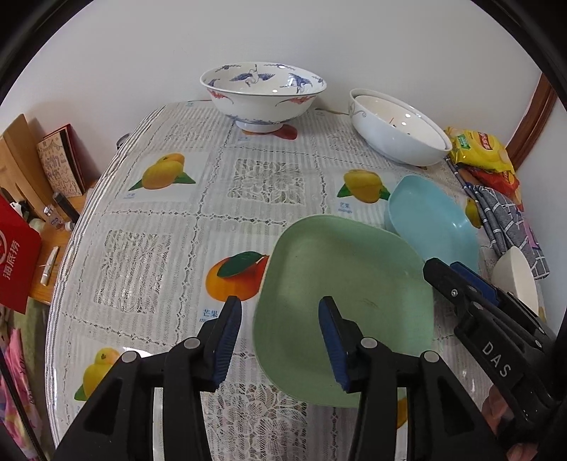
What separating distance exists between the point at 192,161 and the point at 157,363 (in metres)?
0.238

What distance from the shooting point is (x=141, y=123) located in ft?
0.947

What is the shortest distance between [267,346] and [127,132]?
0.542 meters

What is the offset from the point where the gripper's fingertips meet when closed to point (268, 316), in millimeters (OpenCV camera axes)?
(-7, 12, 12)

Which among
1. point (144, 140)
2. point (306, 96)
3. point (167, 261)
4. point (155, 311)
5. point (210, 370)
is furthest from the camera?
point (144, 140)

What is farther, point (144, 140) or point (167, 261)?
point (144, 140)

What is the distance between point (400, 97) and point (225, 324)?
50.7 centimetres

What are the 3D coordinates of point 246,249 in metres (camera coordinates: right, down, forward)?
(-0.029, 0.002, 0.190)

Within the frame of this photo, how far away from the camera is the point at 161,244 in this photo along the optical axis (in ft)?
0.598

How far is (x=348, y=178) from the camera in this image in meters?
0.243

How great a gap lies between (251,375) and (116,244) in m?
0.176

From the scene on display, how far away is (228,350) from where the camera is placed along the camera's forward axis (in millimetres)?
86

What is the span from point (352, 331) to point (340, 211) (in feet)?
0.531

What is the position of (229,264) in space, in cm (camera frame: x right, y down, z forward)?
(-4.3, 1.5, 18.2)

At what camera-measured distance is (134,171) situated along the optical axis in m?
0.226

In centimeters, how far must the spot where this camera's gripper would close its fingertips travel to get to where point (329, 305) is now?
3.5

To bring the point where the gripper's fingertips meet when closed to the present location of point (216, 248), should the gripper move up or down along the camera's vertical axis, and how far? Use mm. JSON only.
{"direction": "up", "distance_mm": 34}

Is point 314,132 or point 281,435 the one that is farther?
point 314,132

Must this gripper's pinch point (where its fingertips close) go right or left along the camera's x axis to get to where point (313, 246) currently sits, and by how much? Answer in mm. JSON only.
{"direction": "right", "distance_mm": 27}

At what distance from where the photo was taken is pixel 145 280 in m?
0.164

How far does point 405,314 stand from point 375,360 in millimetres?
121

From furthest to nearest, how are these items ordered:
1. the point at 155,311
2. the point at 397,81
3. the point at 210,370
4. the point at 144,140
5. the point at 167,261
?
the point at 397,81, the point at 144,140, the point at 167,261, the point at 155,311, the point at 210,370

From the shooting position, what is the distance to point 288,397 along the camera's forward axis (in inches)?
5.27

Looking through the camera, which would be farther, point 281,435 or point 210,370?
point 281,435

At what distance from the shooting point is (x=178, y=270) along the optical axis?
17.3 centimetres

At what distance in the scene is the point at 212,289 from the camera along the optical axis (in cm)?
16.9

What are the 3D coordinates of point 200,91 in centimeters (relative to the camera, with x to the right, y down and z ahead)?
(-15.5, -30.2, 32.3)
